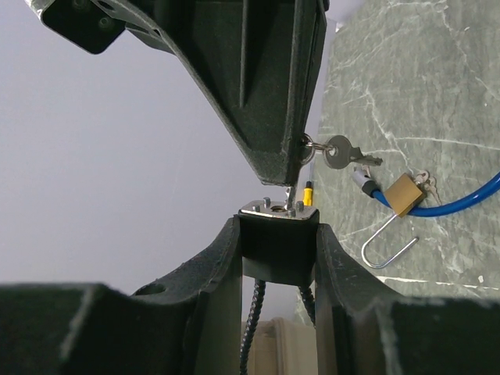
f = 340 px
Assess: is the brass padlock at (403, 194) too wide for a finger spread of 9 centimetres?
no
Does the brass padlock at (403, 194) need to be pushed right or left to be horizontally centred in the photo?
left
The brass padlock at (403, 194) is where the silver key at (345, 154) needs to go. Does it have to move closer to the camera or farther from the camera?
farther
